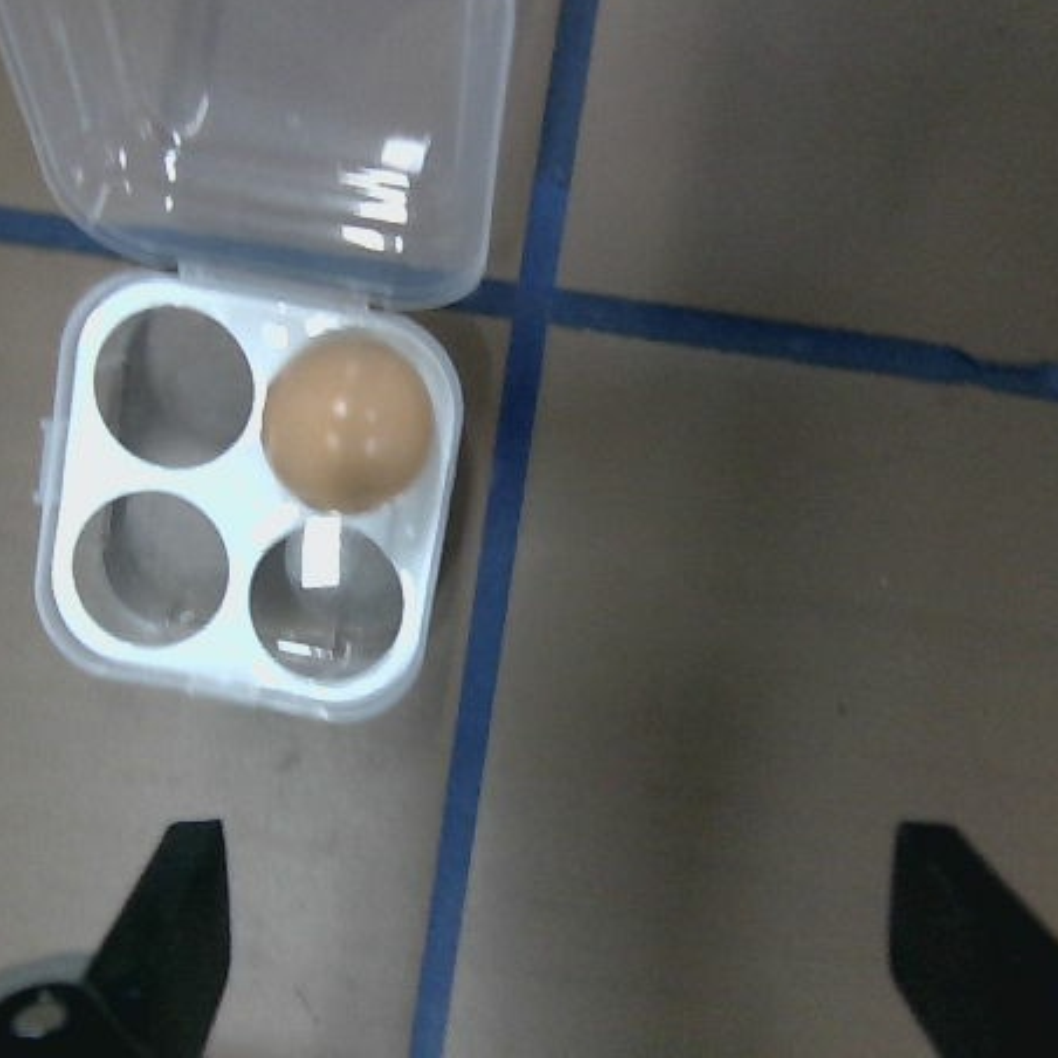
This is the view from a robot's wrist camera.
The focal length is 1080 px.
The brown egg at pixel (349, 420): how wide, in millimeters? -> ~40 millimeters
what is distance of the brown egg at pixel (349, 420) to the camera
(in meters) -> ~0.239 meters
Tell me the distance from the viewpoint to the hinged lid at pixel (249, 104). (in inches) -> ~11.4 inches
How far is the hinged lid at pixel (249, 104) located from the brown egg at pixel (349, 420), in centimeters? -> ~10.7 centimeters
